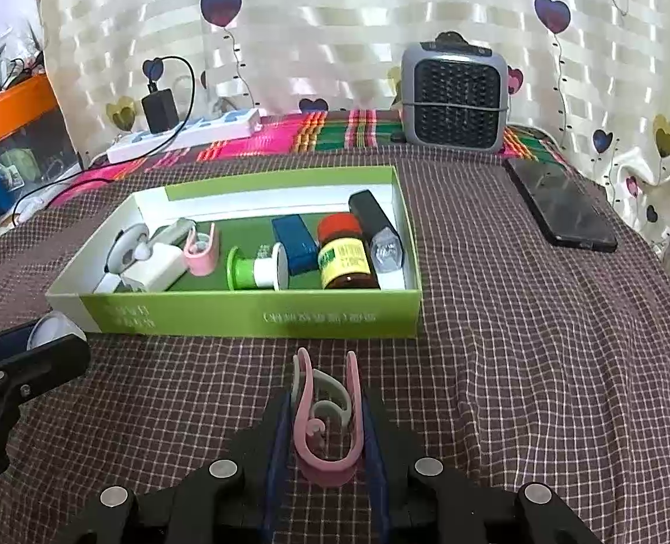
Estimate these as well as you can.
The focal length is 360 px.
<question>If I drew a straight line from the surface at 570,381 to the surface at 523,127, how long would it be?</question>
<answer>47 cm</answer>
<question>Check the photo: how much farther is the surface at 509,223 than the surface at 349,507?</question>
<answer>15 cm</answer>
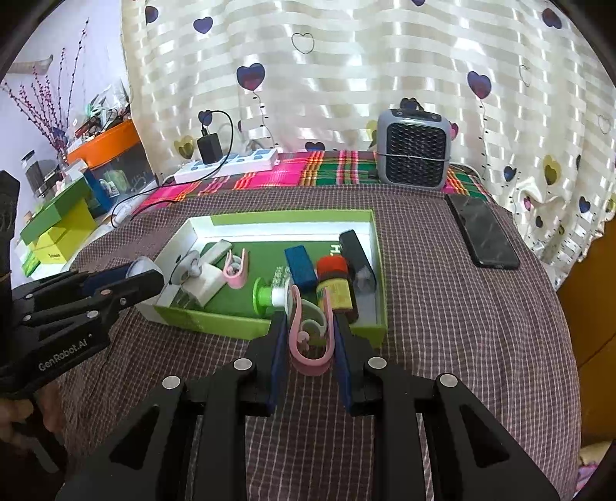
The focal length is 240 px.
<question>If I drew a straight line from the surface at 364,295 to the surface at 382,150, how long would it be?</question>
<answer>23 cm</answer>
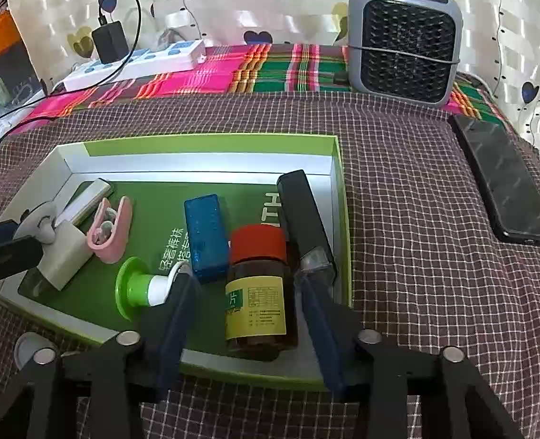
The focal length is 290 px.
<question>If I drew a straight line from the surface at 241,424 to the surface at 155,417, how long would it be?</question>
<answer>4 cm</answer>
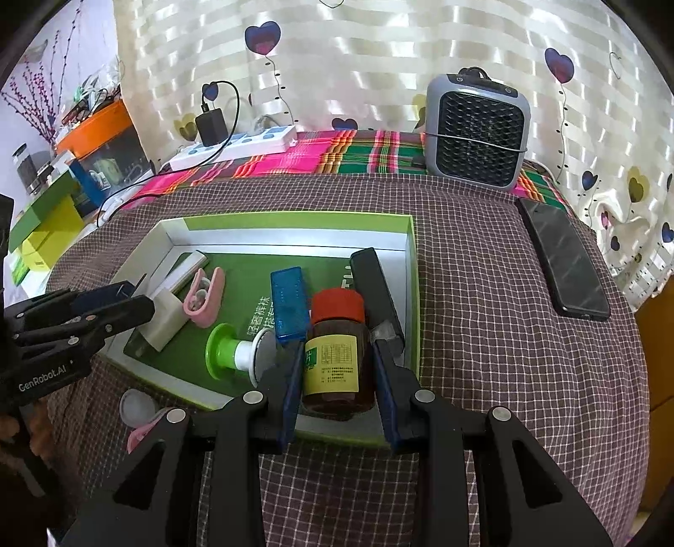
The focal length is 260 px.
<question>If I drew a straight line from the surface at 395,283 to the surface at 260,203, how long would it be?</question>
<answer>17 cm</answer>
